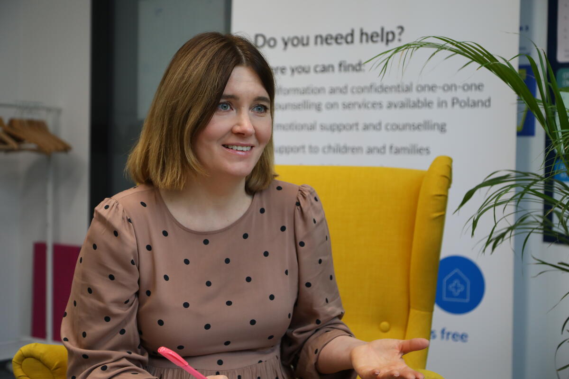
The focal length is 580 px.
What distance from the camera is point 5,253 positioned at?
3.98 meters

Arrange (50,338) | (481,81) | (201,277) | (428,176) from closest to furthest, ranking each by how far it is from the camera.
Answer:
1. (201,277)
2. (428,176)
3. (481,81)
4. (50,338)

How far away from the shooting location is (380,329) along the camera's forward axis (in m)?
1.78

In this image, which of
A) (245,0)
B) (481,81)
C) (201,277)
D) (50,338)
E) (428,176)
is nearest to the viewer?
(201,277)

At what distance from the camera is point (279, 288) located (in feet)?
4.67

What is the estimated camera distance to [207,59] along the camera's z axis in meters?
1.33

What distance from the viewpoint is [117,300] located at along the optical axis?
4.17 ft

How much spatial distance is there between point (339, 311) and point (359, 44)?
151 centimetres

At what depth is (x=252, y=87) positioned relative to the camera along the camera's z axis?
1.36 meters

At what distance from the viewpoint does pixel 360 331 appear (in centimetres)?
181

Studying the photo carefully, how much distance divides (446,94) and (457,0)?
0.40 m

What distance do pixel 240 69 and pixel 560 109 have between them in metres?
0.78

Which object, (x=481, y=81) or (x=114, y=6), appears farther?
(x=114, y=6)

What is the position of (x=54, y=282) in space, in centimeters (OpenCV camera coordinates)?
(-155, 63, 392)

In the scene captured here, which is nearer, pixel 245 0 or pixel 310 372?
pixel 310 372

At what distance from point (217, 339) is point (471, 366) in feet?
4.89

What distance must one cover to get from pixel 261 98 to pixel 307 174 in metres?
0.59

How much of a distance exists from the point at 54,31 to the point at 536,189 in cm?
347

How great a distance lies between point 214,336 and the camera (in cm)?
134

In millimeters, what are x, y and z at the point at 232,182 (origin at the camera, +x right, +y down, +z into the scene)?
(-129, -18, 1437)

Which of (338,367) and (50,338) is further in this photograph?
(50,338)

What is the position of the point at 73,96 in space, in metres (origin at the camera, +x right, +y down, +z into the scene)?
(-1.41, -0.62, 3.91)

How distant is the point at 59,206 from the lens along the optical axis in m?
3.98
